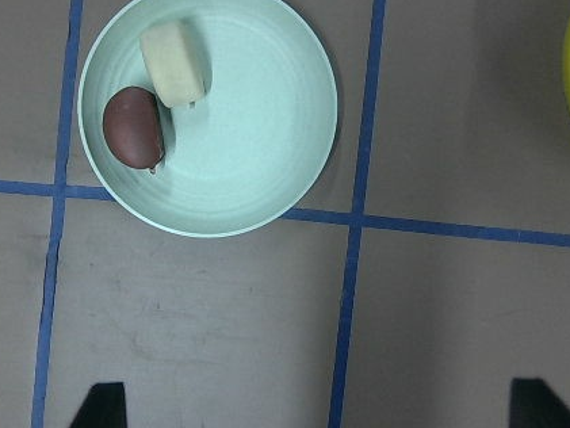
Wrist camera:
Judging by the wrist camera, the tool tip reaches alignment with the mint-green plate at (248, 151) by moving up.
The along-axis distance from the fingertips to the mint-green plate works out to 35cm.
With the gripper as reference, the mint-green plate sits to the left.
